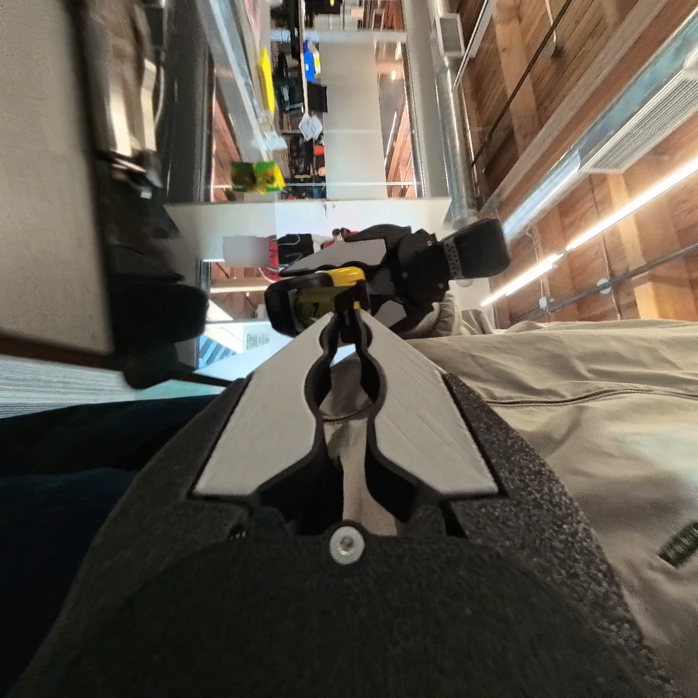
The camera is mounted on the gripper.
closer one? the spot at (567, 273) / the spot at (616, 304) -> The spot at (616, 304) is closest.
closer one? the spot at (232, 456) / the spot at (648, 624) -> The spot at (232, 456) is closest.
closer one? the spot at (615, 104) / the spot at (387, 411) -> The spot at (387, 411) is closest.
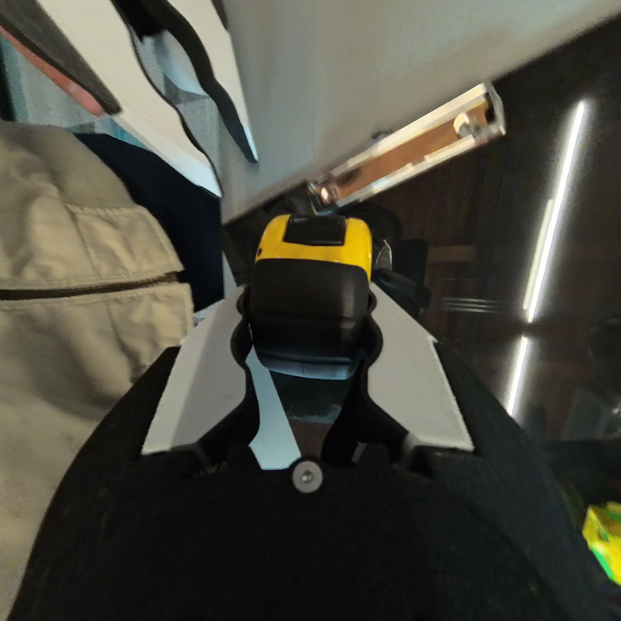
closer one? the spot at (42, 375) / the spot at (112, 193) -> The spot at (42, 375) is closest.
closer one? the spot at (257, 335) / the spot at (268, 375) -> The spot at (257, 335) is closest.
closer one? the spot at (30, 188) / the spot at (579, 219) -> The spot at (579, 219) is closest.
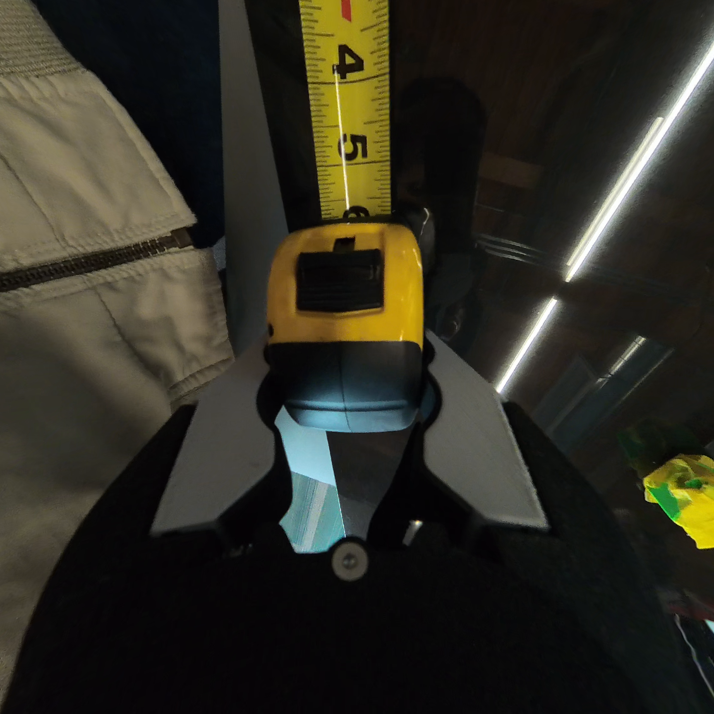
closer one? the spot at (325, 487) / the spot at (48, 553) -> The spot at (48, 553) is closest.
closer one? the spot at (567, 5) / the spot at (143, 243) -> The spot at (567, 5) is closest.
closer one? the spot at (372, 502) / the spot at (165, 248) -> The spot at (165, 248) is closest.
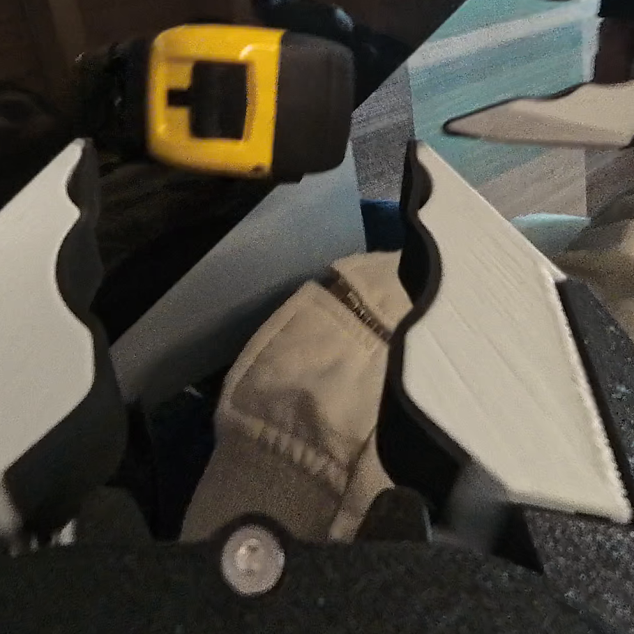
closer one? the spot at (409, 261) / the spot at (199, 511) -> The spot at (409, 261) is closest.
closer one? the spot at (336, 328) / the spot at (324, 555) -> The spot at (324, 555) is closest.
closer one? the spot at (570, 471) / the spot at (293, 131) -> The spot at (570, 471) is closest.
